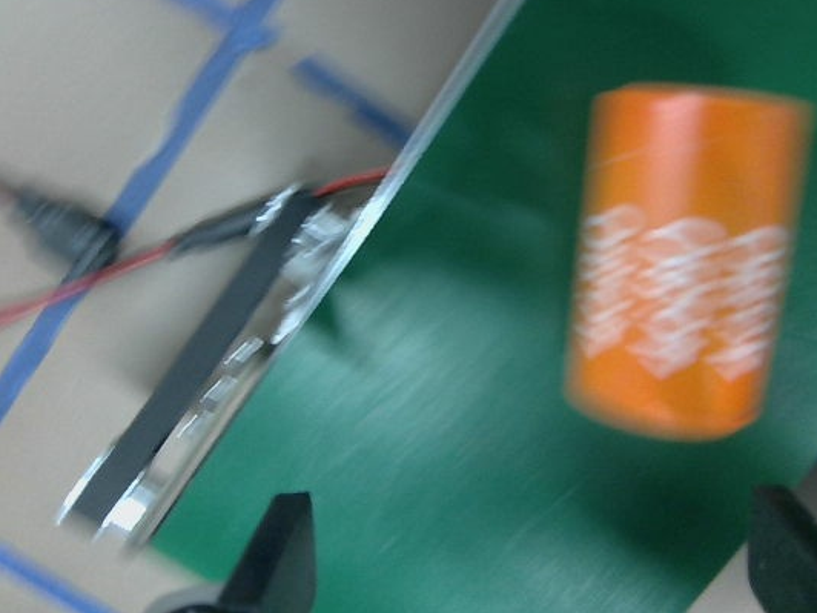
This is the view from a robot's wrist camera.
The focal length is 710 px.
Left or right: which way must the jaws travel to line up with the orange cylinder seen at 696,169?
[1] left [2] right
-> 2
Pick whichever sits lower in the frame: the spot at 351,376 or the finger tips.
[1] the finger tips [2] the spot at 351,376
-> 1
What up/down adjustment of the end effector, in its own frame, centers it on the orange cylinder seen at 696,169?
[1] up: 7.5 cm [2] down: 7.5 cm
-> 1
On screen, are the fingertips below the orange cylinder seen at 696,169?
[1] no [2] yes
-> 2
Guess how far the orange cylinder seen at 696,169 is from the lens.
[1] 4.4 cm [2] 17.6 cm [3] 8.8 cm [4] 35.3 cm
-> 2
